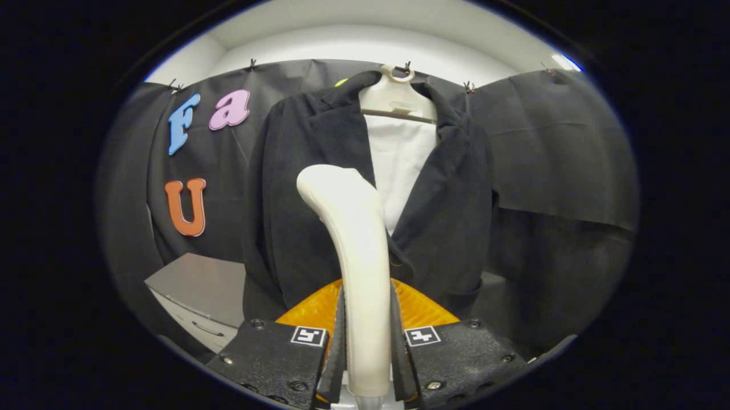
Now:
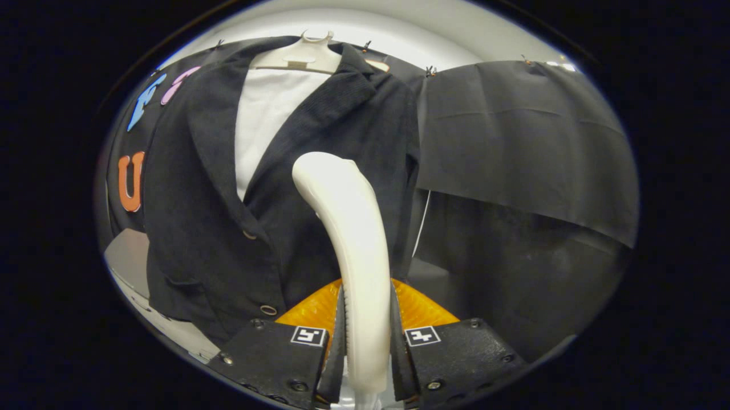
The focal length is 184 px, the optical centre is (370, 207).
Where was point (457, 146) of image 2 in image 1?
[509, 163]
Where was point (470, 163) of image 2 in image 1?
[522, 179]
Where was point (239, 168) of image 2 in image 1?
[391, 211]
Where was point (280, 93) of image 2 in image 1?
[403, 145]
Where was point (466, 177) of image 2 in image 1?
[520, 192]
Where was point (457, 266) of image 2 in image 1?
[514, 272]
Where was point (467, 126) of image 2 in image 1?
[515, 143]
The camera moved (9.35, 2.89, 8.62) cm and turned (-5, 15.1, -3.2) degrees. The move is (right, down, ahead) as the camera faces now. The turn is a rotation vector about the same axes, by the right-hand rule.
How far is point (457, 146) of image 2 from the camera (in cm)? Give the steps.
Match in image 1: (509, 163)
Lens distortion: too large to triangulate
Depth by eye ≈ 60.0 cm
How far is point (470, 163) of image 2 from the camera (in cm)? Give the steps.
Match in image 1: (522, 179)
Lens distortion: too large to triangulate
Depth by eye ≈ 55.3 cm
